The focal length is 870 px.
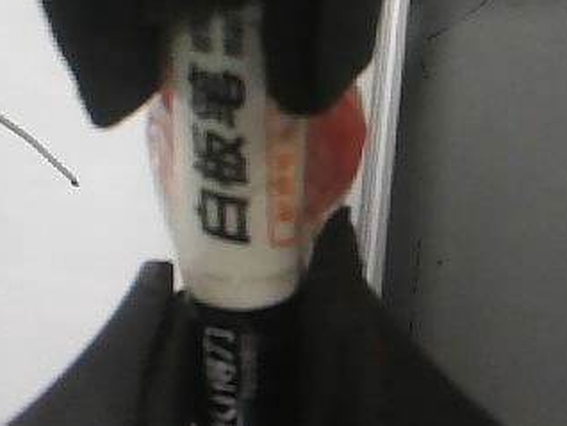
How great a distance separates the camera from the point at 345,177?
0.12 metres

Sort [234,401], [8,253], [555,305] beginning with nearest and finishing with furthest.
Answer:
[234,401] < [8,253] < [555,305]

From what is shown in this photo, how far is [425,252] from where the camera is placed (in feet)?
3.85

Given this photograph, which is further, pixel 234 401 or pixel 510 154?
pixel 510 154

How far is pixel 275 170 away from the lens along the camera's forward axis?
0.10 meters

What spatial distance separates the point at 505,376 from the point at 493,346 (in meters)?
0.04

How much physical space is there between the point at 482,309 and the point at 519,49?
36.5 centimetres

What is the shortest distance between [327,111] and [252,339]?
3.3 cm

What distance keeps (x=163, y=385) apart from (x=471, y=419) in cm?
3.3

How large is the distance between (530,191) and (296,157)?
1088mm

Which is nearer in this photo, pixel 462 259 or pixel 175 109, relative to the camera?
pixel 175 109

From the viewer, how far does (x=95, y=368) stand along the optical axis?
3.79 inches

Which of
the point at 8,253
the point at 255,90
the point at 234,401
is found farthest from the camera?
the point at 8,253

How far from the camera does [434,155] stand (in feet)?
3.97

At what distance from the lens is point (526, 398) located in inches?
42.22

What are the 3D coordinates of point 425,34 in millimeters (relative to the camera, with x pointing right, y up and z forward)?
(207, 260, 1267)

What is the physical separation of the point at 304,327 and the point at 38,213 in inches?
10.18

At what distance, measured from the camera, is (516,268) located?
3.688 feet

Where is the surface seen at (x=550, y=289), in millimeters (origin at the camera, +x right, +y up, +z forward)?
(325, -92, 1100)

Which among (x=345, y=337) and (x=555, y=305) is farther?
(x=555, y=305)

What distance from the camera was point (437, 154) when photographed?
47.59 inches

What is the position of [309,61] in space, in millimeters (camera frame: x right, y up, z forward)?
(3, 16, 93)

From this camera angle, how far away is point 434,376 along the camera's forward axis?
9.4cm
